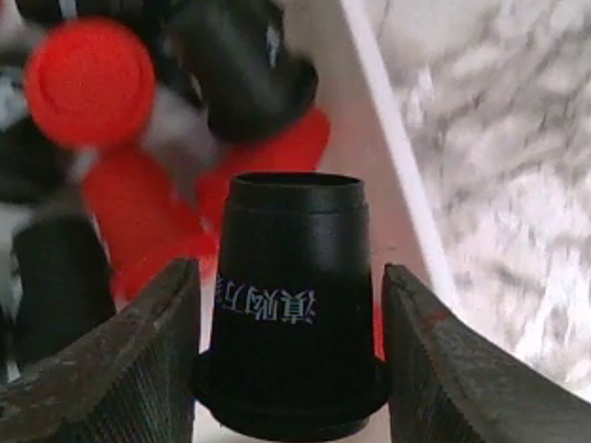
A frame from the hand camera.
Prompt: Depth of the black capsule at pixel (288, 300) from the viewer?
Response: 12.5 centimeters

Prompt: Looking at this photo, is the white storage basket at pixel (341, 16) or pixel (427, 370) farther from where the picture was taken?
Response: the white storage basket at pixel (341, 16)

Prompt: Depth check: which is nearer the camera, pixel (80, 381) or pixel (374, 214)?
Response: pixel (80, 381)

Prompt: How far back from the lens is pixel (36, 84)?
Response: 20.3 centimeters

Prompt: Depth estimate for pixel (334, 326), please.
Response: 12.6 centimeters

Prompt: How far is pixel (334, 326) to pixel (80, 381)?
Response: 5.0 centimeters

